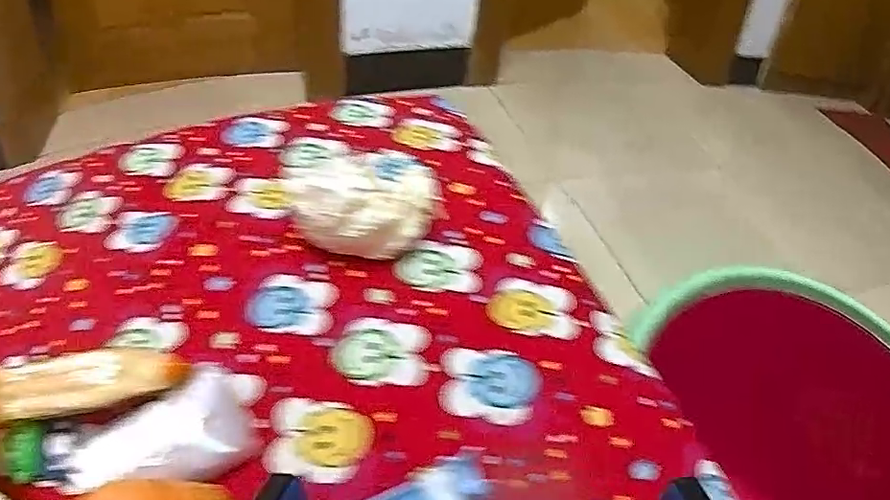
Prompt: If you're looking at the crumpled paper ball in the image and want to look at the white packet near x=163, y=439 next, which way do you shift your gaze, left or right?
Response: left

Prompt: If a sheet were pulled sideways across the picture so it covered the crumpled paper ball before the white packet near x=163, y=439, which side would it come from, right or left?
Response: right

